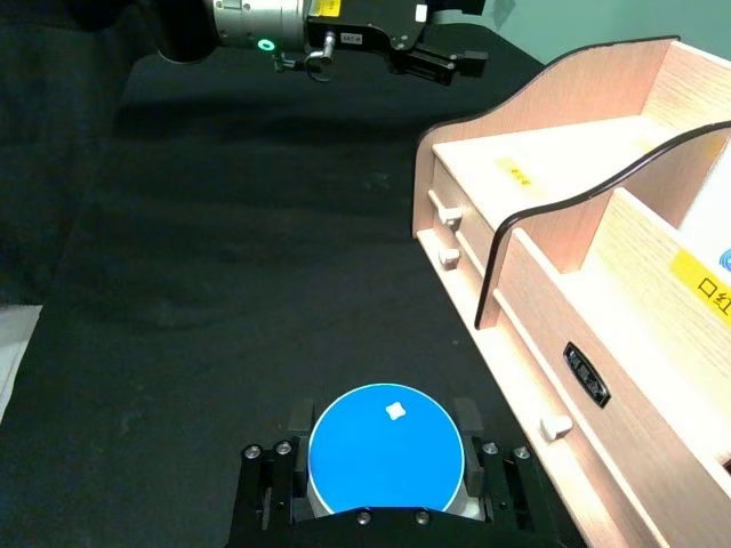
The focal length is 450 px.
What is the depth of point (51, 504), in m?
0.23
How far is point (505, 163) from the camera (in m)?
0.30
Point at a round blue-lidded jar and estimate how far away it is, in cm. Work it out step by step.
Position in the image: (385, 451)
Edge pixels: (309, 451), (462, 445)
Size in the image = sqrt((462 - 309)^2 + (451 - 445)^2) = 153 px
Real size ≈ 4.7 cm
Distance = focal length * real size / size in the image = 450 * 4.7 / 153 = 13.8 cm
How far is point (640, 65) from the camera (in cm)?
31.5
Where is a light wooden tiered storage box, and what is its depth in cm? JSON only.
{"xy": [537, 314], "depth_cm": 22.6}
